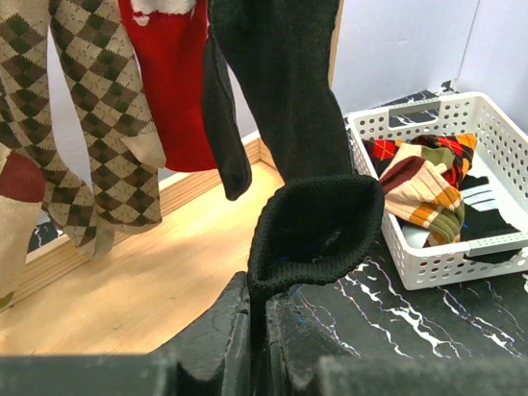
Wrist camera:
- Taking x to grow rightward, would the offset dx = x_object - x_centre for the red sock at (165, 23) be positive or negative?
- negative
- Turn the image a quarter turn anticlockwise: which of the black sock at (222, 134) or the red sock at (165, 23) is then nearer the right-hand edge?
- the black sock
